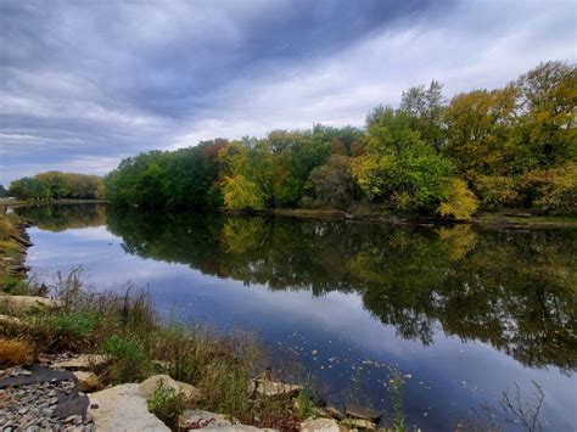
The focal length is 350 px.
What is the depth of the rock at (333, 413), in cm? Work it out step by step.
Edge pixels: (324, 408), (343, 418)
True size ≈ 39.0 cm
Size in the image = √((343 - 324)² + (418 - 408)²) = 21 px
Depth = focal length × true size / size in the image = 350 × 39.0 / 21 = 650.0 cm
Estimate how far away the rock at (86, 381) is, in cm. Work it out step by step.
Edge pixels: (73, 372), (100, 387)
True size ≈ 42.3 cm
Size in the image = √((100 - 73)² + (387 - 372)²) = 31 px
Depth = focal length × true size / size in the image = 350 × 42.3 / 31 = 477.6 cm
